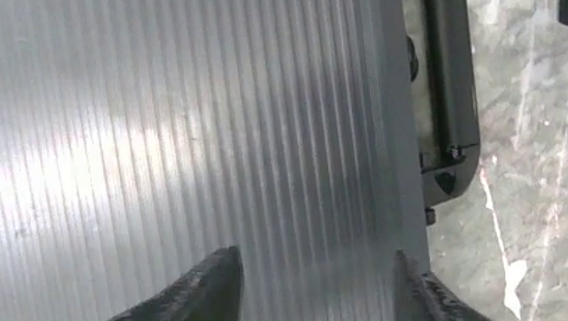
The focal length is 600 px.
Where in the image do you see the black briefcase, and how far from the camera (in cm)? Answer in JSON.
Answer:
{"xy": [99, 63], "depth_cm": 21.3}

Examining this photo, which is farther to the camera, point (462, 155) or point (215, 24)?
point (462, 155)

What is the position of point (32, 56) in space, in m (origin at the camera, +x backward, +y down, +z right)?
(-0.212, -0.034, -0.083)

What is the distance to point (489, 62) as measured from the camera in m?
0.322

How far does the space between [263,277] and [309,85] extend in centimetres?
7.0

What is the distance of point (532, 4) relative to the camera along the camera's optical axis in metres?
0.323

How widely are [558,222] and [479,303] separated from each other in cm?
6.5

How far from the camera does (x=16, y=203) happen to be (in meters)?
0.212

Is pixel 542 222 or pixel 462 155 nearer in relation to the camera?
pixel 462 155

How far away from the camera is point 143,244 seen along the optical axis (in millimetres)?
215

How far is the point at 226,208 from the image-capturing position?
21.6 cm

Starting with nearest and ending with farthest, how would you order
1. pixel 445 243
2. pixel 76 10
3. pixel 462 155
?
pixel 76 10
pixel 462 155
pixel 445 243

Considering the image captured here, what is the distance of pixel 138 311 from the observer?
0.101m

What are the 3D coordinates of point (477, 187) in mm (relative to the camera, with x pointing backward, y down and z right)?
(-324, 15, 107)

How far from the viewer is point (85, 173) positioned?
0.213 meters

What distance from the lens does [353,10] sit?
21.6 centimetres

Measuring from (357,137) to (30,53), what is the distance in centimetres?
11.5

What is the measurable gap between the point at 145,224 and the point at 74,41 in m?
0.066
